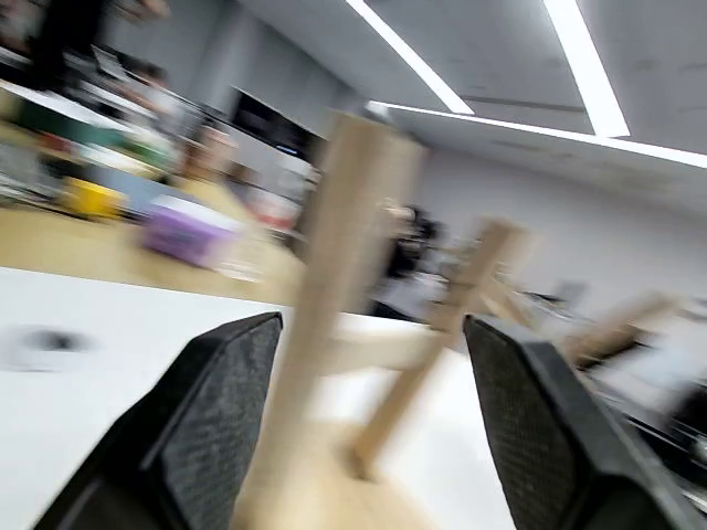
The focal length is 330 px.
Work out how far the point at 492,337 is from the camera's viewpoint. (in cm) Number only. 7.8
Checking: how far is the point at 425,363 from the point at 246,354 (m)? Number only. 0.184
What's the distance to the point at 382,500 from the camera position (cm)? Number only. 24.3
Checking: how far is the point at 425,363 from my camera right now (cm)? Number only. 24.0
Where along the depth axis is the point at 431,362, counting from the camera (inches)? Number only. 9.4
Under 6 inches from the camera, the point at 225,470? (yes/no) yes
